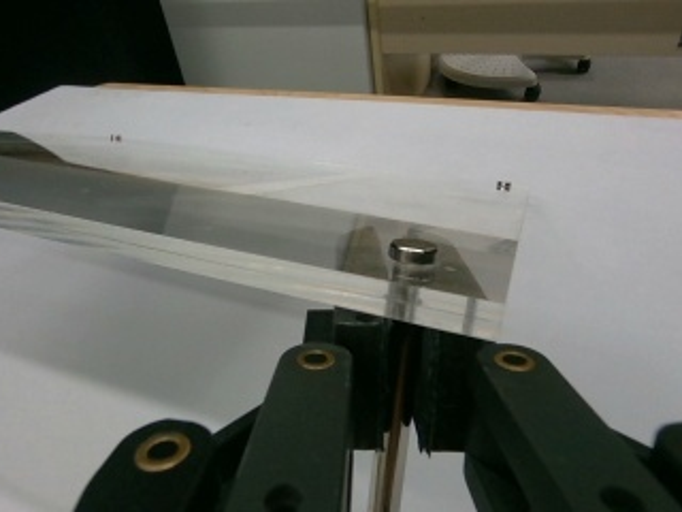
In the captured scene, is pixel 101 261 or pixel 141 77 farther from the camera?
pixel 141 77

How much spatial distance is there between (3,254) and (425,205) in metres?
0.28

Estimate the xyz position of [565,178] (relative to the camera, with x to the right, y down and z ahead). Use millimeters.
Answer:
(146, -50, 297)

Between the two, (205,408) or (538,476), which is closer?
(538,476)

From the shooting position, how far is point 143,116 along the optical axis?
1.565 ft

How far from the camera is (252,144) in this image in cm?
39.3

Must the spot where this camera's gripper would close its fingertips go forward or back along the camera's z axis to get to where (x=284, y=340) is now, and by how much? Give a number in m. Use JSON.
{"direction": "forward", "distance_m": 0.112}

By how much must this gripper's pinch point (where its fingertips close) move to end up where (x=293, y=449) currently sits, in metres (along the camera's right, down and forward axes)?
(-0.016, 0.015, -0.060)

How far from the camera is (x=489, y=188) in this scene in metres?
0.30

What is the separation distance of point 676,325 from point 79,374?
0.28 meters

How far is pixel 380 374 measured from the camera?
76mm

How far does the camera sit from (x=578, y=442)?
0.05 m

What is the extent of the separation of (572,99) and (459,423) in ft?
6.11

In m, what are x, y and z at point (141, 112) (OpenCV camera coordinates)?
(-0.208, -0.150, 0.485)

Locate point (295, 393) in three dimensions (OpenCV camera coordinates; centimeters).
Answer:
(-0.6, 1.8, 6.2)

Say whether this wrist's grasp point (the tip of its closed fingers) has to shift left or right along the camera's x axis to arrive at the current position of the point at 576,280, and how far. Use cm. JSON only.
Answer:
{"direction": "right", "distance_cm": 10.7}

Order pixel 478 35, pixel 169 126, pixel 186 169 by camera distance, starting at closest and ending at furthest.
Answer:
1. pixel 186 169
2. pixel 169 126
3. pixel 478 35

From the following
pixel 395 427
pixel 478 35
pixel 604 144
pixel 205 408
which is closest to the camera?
pixel 395 427

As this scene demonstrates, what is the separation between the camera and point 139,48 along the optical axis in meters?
1.30

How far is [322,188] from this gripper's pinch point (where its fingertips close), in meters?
0.22

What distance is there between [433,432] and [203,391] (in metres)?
0.16

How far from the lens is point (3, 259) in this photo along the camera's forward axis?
309mm

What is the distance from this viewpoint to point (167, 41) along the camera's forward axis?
1389 millimetres

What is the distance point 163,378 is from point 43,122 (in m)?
0.42

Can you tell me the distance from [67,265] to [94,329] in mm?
71

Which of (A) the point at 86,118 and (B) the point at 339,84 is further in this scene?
(B) the point at 339,84

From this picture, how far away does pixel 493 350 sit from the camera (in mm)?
71
